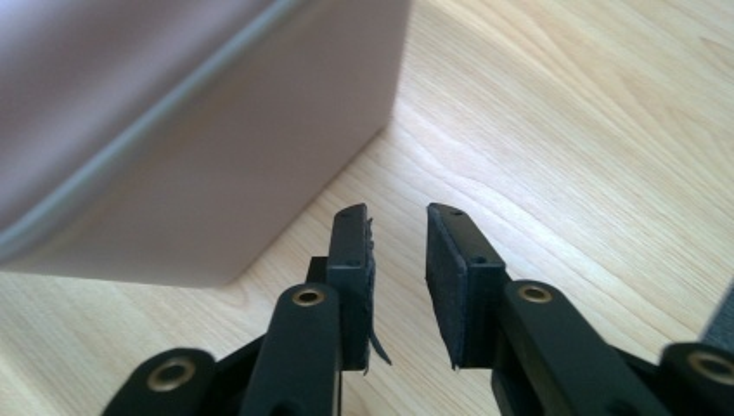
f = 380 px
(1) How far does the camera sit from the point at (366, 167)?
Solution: Around 20.7cm.
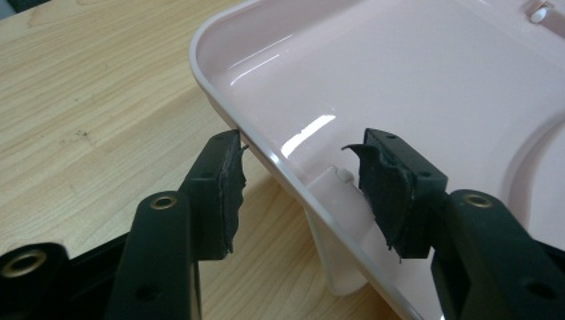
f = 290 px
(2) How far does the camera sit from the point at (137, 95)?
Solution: Around 22.0cm.
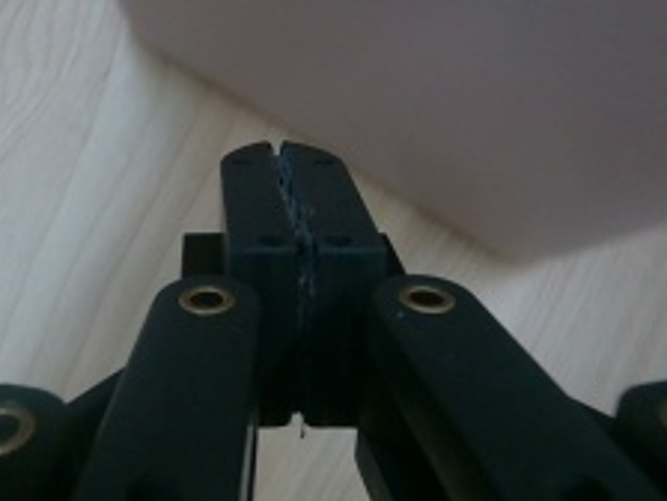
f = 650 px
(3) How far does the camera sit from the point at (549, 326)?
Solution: Around 18.4cm.
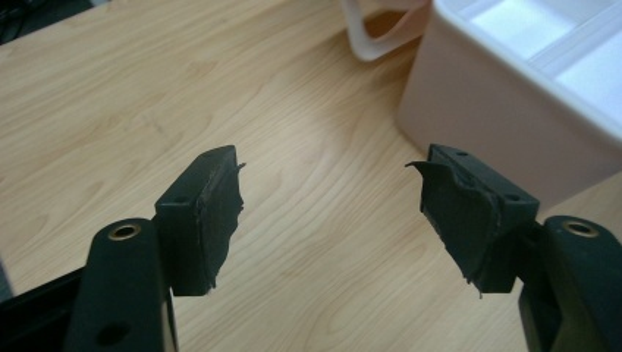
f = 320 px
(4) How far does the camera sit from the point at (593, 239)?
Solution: Around 6.4cm.
